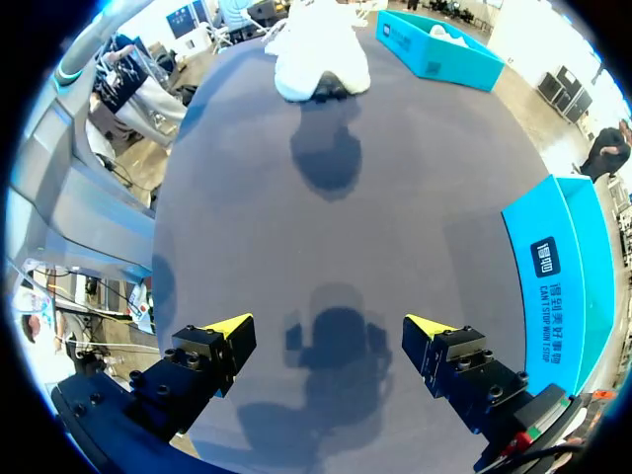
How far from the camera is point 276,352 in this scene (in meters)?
0.241

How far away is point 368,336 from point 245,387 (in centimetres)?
19.2

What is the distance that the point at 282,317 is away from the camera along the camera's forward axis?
253 millimetres

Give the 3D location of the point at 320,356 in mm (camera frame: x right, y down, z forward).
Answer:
(-12, 146, 238)

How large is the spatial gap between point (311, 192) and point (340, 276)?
0.426ft

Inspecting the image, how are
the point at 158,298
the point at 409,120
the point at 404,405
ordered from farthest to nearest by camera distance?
the point at 409,120, the point at 158,298, the point at 404,405

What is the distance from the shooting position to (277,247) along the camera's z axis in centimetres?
27.8

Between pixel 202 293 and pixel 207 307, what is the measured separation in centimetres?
2.3

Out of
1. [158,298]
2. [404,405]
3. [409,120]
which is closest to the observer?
[404,405]

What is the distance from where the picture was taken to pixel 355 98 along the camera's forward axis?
1.171 ft

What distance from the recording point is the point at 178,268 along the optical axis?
275mm

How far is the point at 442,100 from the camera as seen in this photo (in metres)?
0.360

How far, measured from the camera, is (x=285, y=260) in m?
0.274

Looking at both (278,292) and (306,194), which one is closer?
(278,292)

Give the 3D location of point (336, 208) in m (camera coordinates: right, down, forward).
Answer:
(0.009, -0.048, 0.290)

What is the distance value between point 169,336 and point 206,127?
436mm

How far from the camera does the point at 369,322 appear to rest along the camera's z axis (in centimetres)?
24.8

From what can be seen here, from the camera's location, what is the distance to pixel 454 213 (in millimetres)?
282

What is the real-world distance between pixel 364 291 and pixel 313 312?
0.232 ft

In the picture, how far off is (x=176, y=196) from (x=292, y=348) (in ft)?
1.129

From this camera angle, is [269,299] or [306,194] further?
[306,194]

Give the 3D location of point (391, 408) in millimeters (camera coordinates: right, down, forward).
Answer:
(85, 229, 211)

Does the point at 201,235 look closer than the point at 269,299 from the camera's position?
No
